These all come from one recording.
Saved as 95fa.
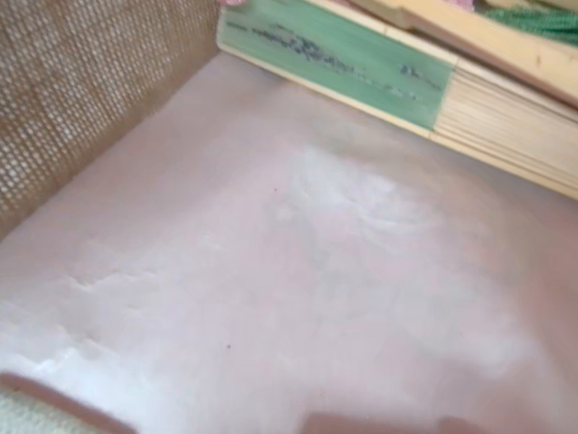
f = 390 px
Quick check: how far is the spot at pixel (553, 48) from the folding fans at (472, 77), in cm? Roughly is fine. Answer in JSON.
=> {"answer_cm": 3}
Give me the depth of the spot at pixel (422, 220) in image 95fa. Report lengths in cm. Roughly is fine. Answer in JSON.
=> {"answer_cm": 15}
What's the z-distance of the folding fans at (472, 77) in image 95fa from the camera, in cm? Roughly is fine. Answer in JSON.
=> {"answer_cm": 14}
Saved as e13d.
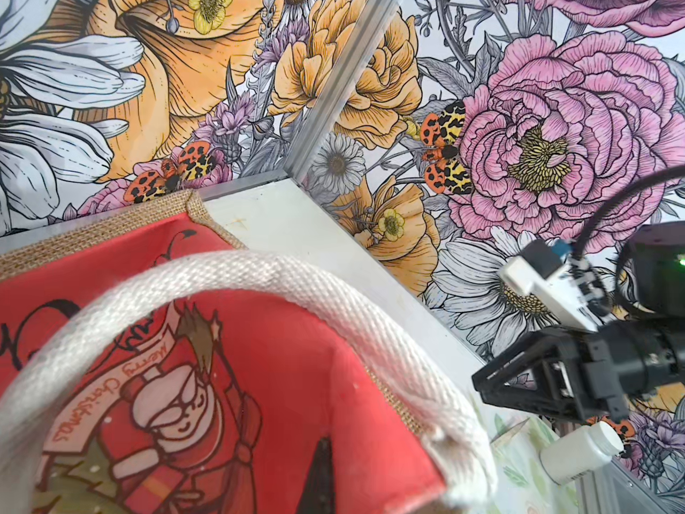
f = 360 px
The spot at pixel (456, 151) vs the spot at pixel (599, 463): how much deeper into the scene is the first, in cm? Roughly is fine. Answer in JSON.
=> {"answer_cm": 14}
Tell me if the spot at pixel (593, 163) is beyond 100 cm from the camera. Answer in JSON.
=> {"answer": false}
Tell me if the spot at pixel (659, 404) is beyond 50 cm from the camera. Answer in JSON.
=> {"answer": true}
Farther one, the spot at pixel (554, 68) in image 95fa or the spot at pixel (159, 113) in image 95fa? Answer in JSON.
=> {"answer": "spot at pixel (159, 113) in image 95fa"}
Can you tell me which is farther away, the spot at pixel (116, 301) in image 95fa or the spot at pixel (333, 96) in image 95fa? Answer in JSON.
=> {"answer": "spot at pixel (333, 96) in image 95fa"}
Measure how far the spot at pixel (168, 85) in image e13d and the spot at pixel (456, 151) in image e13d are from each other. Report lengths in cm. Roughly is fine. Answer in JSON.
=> {"answer_cm": 48}
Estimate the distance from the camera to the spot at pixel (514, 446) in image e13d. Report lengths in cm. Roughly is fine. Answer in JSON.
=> {"answer_cm": 56}
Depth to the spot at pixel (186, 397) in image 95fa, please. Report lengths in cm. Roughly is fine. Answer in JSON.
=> {"answer_cm": 12}
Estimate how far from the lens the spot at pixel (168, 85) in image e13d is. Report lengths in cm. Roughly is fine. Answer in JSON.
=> {"answer_cm": 41}
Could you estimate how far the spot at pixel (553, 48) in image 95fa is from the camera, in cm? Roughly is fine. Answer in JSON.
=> {"answer_cm": 12}
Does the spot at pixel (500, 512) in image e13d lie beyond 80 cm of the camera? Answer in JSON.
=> {"answer": false}
